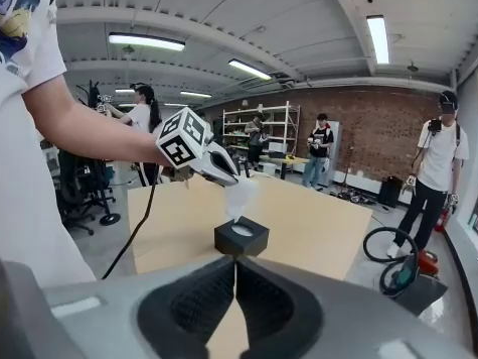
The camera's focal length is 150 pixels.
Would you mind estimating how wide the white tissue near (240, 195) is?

6.5 centimeters

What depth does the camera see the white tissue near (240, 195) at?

35.8 centimeters

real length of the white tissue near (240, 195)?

10.0 centimeters

